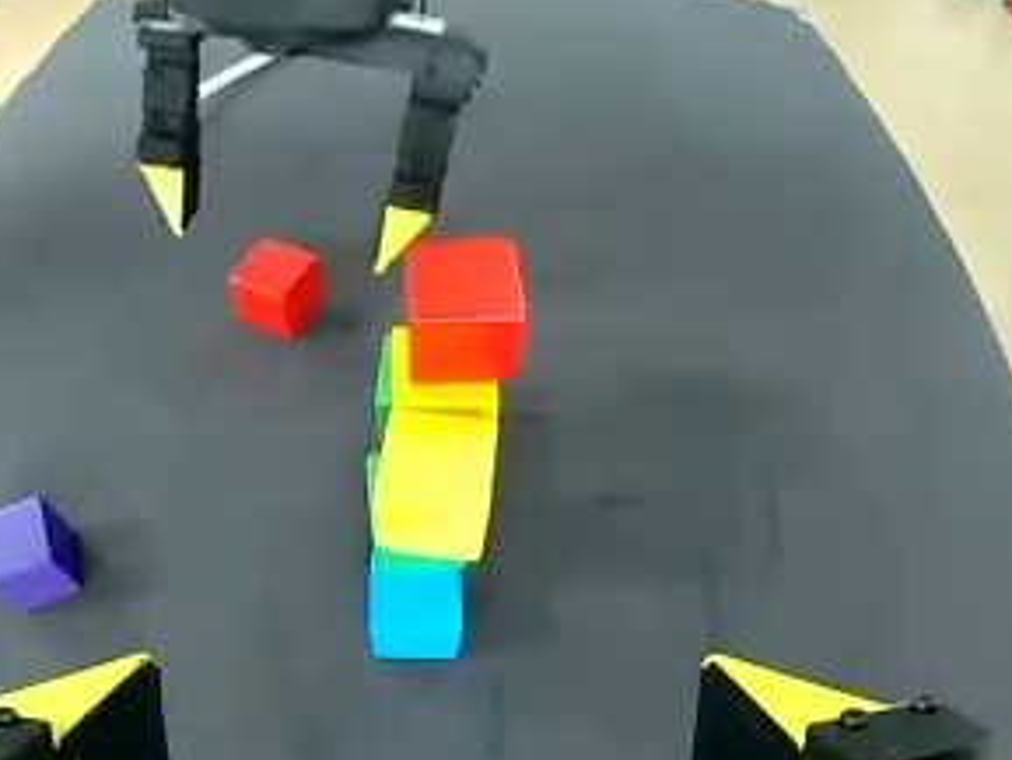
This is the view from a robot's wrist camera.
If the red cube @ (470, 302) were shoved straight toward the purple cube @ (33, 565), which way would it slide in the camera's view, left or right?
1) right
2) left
2
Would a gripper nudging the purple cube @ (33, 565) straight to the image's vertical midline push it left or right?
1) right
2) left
1
